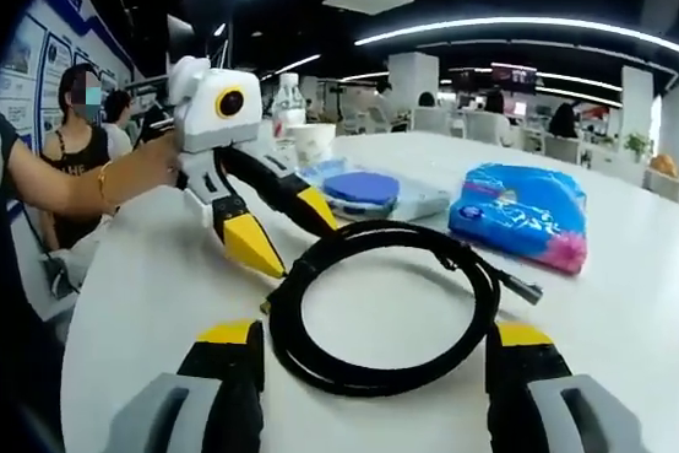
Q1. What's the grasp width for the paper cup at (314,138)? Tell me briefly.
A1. Somewhere near 5.8 centimeters.

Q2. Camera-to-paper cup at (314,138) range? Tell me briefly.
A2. Looks like 38.1 centimeters.

